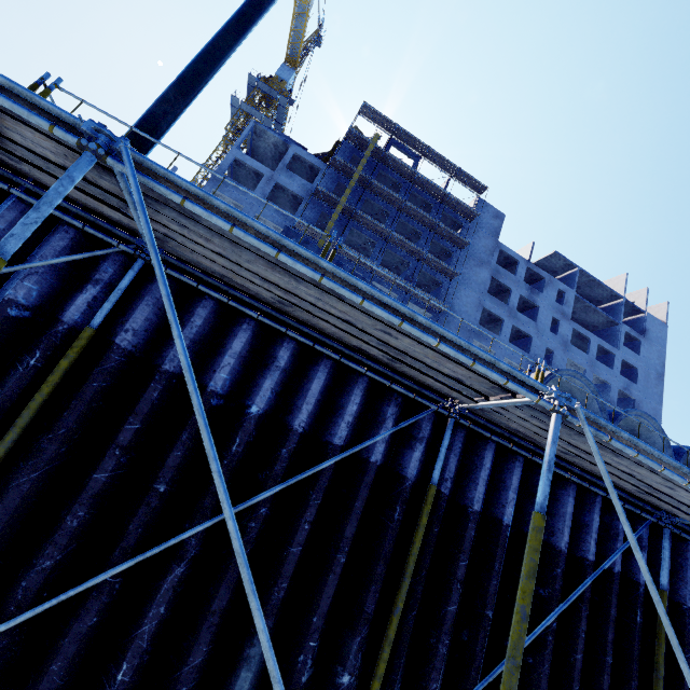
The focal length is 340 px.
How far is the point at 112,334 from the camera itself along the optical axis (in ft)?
11.5

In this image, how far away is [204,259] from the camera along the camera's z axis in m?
3.40

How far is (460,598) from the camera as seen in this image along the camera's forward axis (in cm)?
415

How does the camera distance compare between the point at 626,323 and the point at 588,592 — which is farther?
the point at 626,323

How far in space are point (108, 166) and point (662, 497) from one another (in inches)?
282

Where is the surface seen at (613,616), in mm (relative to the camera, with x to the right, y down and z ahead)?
(3633, 3663, 4660)

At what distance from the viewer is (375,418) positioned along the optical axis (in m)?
4.25

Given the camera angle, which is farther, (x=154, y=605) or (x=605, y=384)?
(x=605, y=384)

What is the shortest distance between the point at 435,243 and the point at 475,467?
3593 centimetres

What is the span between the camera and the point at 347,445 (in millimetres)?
4070

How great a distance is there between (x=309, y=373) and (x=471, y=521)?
8.93 ft

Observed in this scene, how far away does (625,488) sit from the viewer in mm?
4879

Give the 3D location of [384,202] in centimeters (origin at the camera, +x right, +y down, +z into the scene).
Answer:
(396, -1439, 3475)

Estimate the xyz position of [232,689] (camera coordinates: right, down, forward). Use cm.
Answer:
(-103, 314, 315)

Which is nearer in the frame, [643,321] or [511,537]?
[511,537]

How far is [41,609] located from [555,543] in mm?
5653

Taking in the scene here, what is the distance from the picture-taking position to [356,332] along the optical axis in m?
3.60

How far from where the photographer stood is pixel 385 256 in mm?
35906

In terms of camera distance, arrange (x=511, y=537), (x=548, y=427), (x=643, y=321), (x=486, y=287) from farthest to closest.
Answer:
(x=643, y=321)
(x=486, y=287)
(x=511, y=537)
(x=548, y=427)

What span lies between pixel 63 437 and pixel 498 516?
16.2 feet

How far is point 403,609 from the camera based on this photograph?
381 cm

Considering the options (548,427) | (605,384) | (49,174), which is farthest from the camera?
(605,384)

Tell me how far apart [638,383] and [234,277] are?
5313cm
